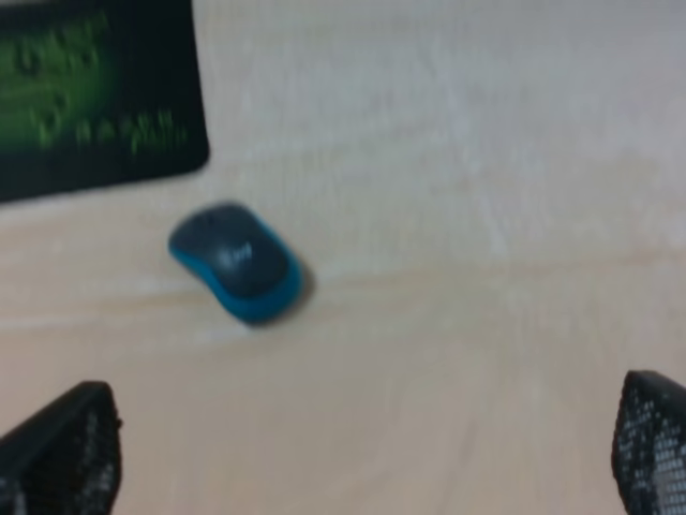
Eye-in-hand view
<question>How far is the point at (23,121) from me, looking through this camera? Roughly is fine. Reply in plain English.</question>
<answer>Roughly 0.49 metres from the viewpoint.</answer>
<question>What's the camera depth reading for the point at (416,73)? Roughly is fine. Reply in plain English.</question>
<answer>It's roughly 0.51 metres from the lens.</answer>
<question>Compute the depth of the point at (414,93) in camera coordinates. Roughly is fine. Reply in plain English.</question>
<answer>Roughly 0.50 metres.</answer>
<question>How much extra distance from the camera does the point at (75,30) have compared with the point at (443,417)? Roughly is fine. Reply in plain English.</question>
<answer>By about 0.21 metres.</answer>
